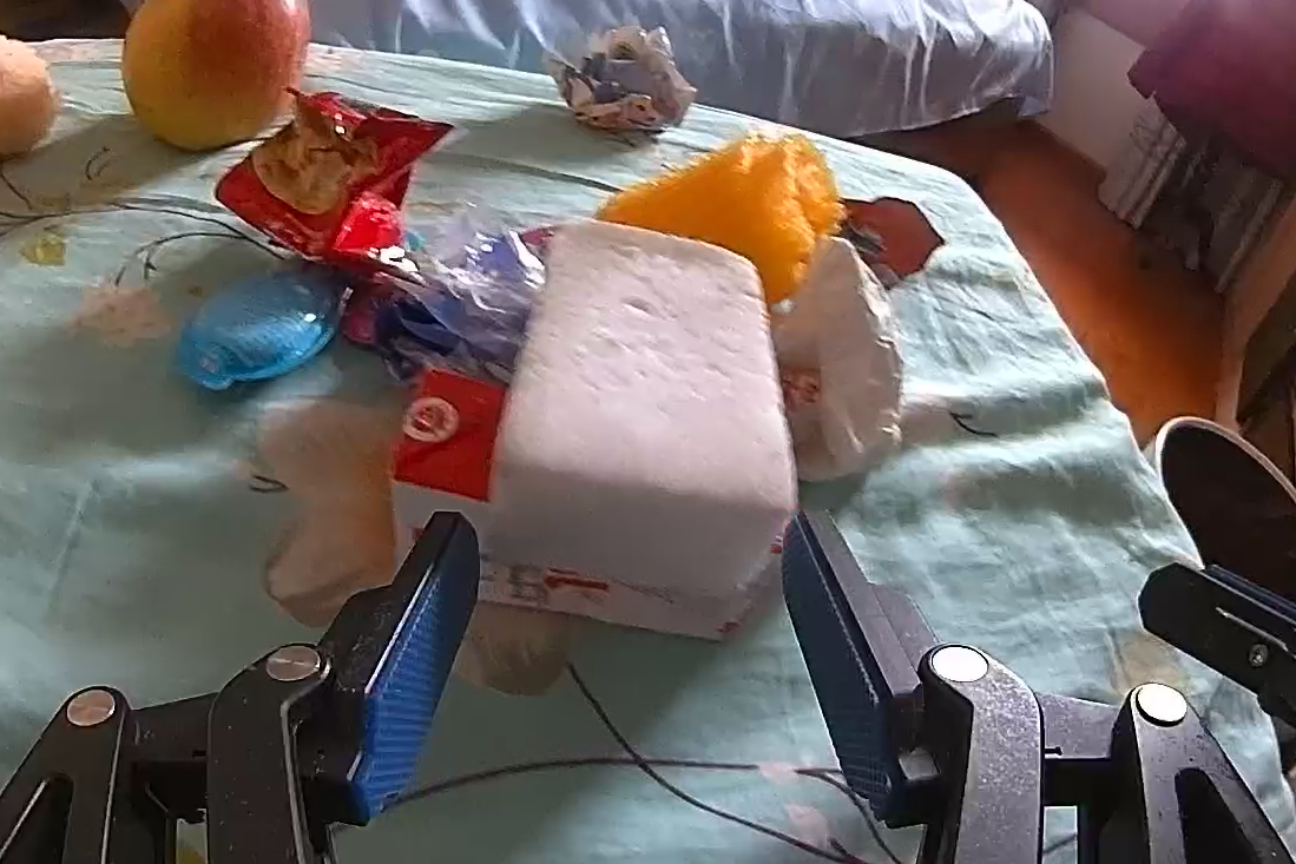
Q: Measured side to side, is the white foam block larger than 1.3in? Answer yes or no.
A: yes
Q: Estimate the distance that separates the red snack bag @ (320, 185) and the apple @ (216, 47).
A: 4.0in
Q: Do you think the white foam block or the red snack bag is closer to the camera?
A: the white foam block
